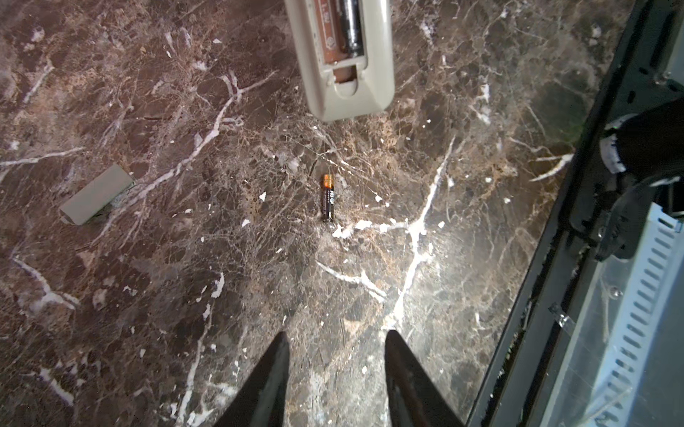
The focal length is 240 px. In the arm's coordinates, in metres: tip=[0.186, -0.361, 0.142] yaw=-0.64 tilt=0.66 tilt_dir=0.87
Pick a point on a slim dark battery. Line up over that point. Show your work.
Slim dark battery: at (328, 184)
Where the gripper would land: (325, 294)
Offset right in the picture ≈ 0.002 m
Offset up in the picture ≈ 0.094 m
Picture right, in the arm's axes = (cos(yaw), sin(yaw)) = (cos(-0.64), sin(-0.64)) = (0.802, -0.597)
Picture up, in the arm's axes = (-sin(yaw), cos(yaw)) = (0.597, 0.802)
Move = offset right · picture right + offset up · picture up = 0.002 · (0.802, -0.597) + 0.094 · (0.597, 0.802) = (0.058, 0.074) m
Goal = tip + move = (0.186, -0.361) + (0.058, 0.074) = (0.244, -0.287) m
Distance to move = √(0.058² + 0.074²) = 0.094 m
Lined up to begin with (within 0.02 m)? 0.094 ≥ 0.02, so no
